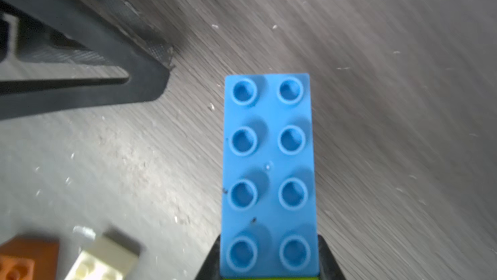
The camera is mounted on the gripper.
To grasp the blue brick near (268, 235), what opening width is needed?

3.1cm

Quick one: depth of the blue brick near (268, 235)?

7.3cm

